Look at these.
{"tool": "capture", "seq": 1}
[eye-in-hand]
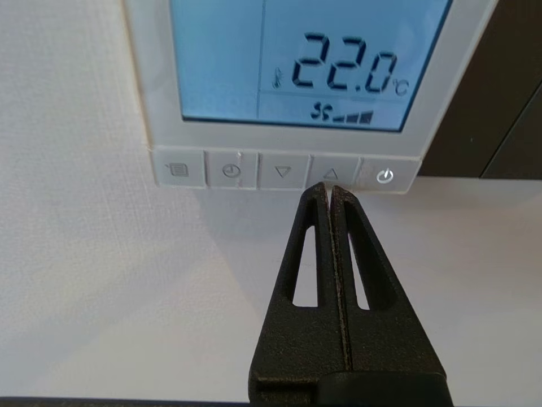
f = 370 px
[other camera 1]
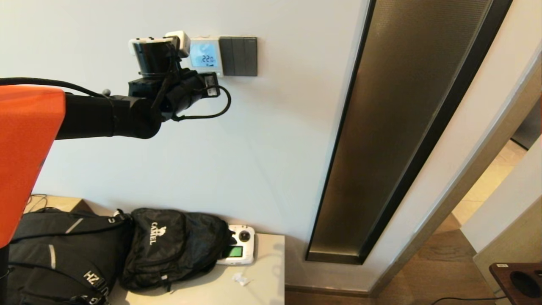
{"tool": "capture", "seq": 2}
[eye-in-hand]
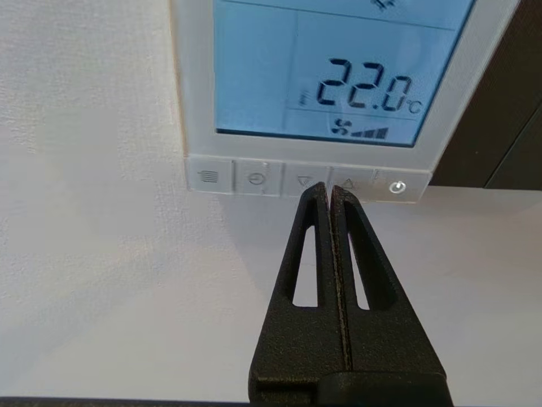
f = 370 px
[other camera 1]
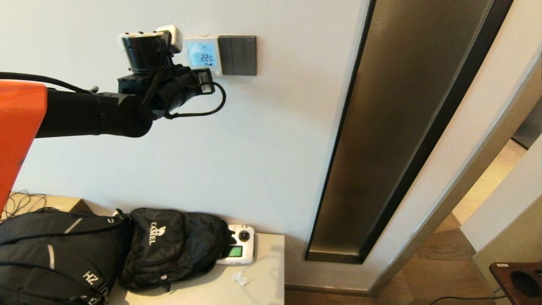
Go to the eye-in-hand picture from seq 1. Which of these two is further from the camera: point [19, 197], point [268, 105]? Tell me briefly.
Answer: Point [19, 197] sits farther back.
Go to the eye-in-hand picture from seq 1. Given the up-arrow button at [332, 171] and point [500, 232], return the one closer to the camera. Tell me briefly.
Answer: The up-arrow button at [332, 171], it seems.
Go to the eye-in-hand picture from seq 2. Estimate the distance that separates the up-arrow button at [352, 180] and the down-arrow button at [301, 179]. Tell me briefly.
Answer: Roughly 1.7 cm in a straight line.
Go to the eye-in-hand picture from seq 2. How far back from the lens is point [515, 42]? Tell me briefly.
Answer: Point [515, 42] sits about 10.2 cm away.
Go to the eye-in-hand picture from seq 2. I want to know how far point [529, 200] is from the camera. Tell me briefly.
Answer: 16.1 cm.
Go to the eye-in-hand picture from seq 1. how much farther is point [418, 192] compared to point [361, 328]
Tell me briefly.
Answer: 7.2 cm behind.
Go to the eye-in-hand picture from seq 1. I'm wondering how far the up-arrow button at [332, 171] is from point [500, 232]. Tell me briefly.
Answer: Roughly 11.0 cm in a straight line.
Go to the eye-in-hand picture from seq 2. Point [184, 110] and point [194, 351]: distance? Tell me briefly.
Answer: Around 18.7 cm.
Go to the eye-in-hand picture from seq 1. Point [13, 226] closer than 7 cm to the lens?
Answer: No
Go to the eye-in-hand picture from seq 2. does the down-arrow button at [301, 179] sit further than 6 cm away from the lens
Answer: Yes
